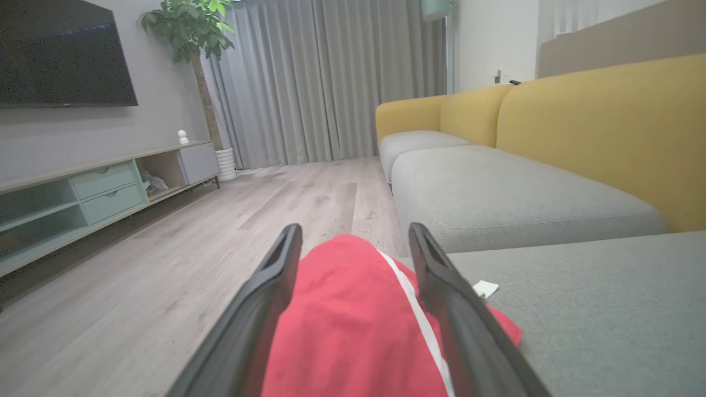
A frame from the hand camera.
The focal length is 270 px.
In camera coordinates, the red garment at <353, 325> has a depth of 0.21 m.
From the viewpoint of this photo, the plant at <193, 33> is 2.57 m away.
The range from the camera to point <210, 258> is 1.35 m.
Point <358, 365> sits 0.20 m from the camera.
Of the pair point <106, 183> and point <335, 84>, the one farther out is point <335, 84>.
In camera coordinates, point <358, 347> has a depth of 0.20 m.
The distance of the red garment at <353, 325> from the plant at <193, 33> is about 3.38 m.
